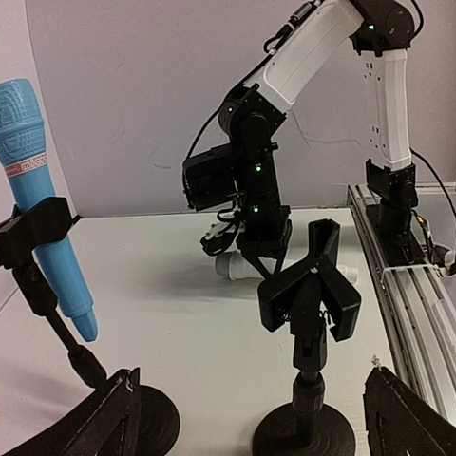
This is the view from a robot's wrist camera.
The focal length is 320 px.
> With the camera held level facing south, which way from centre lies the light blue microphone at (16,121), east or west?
east
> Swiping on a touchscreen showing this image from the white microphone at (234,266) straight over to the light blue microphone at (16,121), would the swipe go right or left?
left
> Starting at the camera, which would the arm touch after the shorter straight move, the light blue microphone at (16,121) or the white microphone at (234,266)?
the light blue microphone
